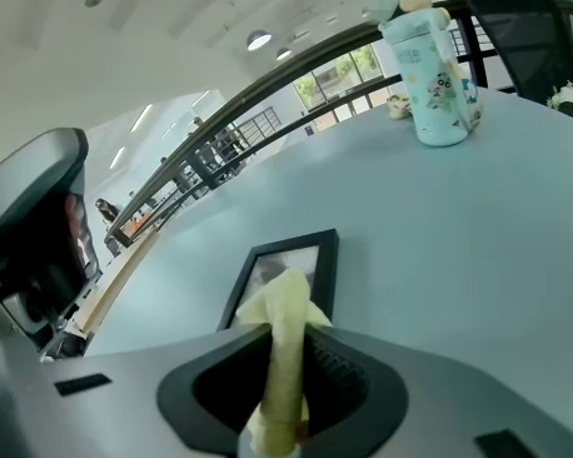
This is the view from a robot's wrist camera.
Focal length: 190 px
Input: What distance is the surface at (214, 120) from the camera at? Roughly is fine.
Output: About 768 millimetres.
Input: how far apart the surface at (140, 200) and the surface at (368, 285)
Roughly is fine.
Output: approx 1623 millimetres
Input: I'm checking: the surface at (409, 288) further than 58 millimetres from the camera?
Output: Yes
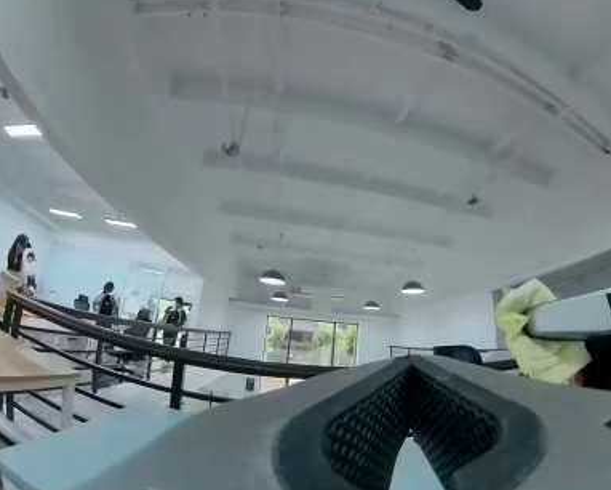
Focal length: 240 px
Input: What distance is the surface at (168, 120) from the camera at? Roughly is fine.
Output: About 2962 millimetres.
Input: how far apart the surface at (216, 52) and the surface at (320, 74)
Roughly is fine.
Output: approx 1187 millimetres
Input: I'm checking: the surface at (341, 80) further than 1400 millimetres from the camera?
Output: Yes
